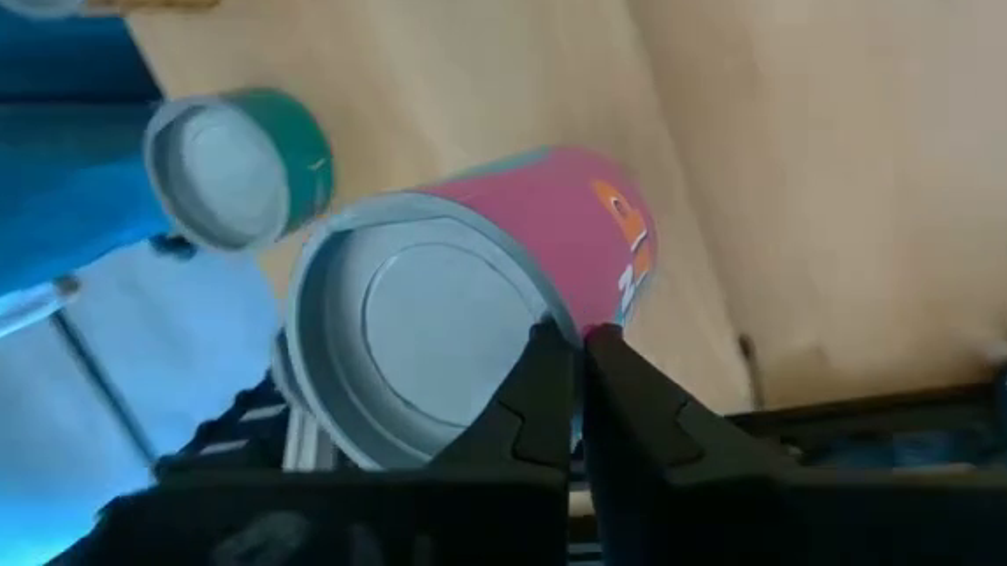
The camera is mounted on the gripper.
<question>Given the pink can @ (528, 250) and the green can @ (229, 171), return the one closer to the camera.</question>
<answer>the pink can</answer>
